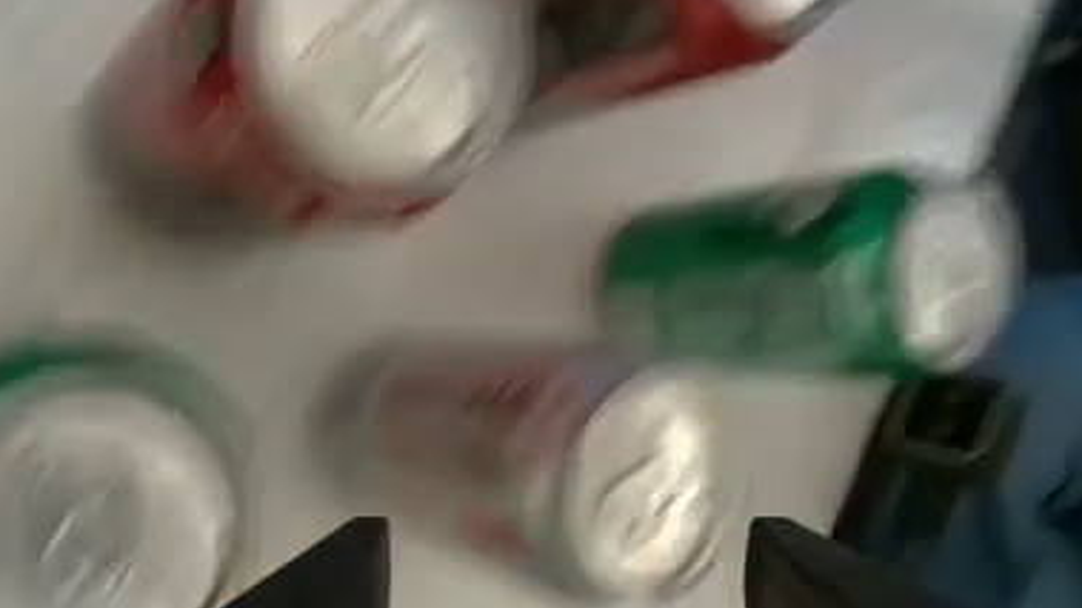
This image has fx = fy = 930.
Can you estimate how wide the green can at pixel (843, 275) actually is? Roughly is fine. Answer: 2 in
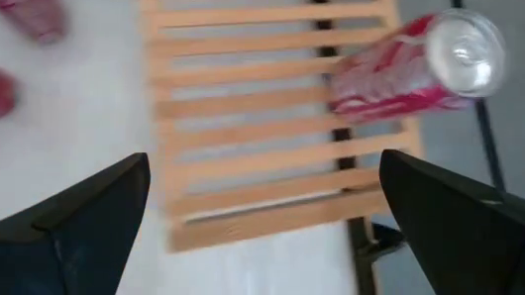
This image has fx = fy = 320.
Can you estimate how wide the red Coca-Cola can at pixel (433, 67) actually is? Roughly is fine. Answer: 2 in
